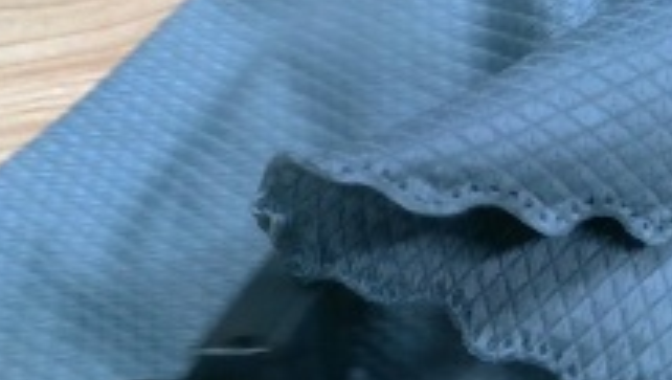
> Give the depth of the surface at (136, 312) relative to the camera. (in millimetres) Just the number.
102
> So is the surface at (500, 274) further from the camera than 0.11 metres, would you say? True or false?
False
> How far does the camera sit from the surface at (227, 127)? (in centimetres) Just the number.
11.1
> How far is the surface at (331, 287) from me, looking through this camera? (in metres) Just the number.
0.084
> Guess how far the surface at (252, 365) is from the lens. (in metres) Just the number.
0.068
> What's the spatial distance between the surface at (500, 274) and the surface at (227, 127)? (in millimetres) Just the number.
53
